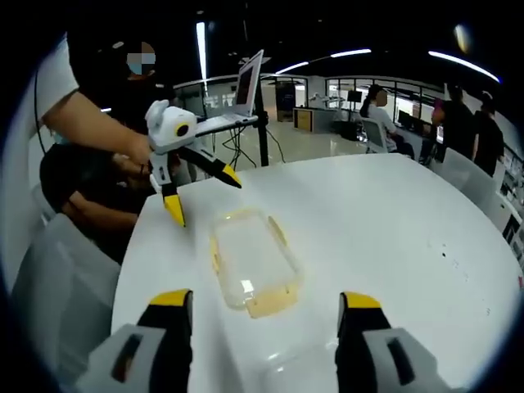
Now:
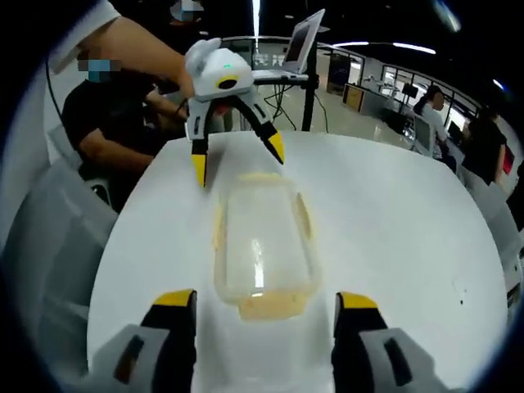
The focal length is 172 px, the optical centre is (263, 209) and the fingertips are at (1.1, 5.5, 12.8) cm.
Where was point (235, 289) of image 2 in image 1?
[239, 296]
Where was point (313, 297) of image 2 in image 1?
[303, 286]
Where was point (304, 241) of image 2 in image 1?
[283, 248]
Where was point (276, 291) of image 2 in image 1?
[271, 287]
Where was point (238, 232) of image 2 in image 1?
[230, 256]
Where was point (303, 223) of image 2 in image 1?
[278, 236]
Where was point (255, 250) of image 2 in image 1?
[247, 265]
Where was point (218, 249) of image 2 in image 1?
[218, 271]
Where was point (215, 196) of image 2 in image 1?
[203, 236]
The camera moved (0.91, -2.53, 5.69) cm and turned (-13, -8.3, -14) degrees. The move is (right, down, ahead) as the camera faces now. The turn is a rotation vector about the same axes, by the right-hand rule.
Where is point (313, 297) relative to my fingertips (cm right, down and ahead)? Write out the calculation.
Match in image 1: (303, 286)
Lens distortion: noticeable, but triangulation still works here
With the camera's turn undone = (303, 286) rotated by (13, 8.3, 14) degrees = (311, 255)
Shift in y = 255 − 297 = -42 px
Pixels from centre = 255 − 209 = 46 px
Depth = (focal length × move down − pixels from centre × move ahead) / shift = (172 × (-2.53) − 46 × 5.69) / (-42) = (-435.16 − 261.74) / (-42) = -696.9 / (-42) = 16.6 cm
Right of the camera ≈ 5.5 cm
Down from the camera ≈ 9.7 cm
Offset = (right, down, depth) − fingertips = (5.5, 9.7, 16.6) − (1.1, 5.5, 12.8) = (4.4, 4.2, 3.8) cm
Between the fingers? no
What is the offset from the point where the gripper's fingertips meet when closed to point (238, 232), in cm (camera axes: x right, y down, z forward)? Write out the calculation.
Match in image 1: (230, 256)
Lens distortion: small
With the camera's turn undone = (230, 256) rotated by (13, 8.3, 14) degrees = (251, 210)
Shift in y = 210 − 232 = -22 px
Pixels from centre = 210 − 209 = 1 px
Depth = (focal length × move down − pixels from centre × move ahead) / shift = (172 × (-2.53) − 1 × 5.69) / (-22) = (-435.16 − 5.69) / (-22) = -440.85 / (-22) = 20.0 cm
Right of the camera = (x − centre x) × depth / focal length = (238 − 263) × 20.0 / 172 = -2.9 cm
Down from the camera = (y − centre y) × depth / focal length = (232 − 209) × 20.0 / 172 = 2.7 cm
Offset = (right, down, depth) − fingertips = (-2.9, 2.7, 20.0) − (1.1, 5.5, 12.8) = (-4.0, -2.8, 7.2) cm
Between the fingers? no
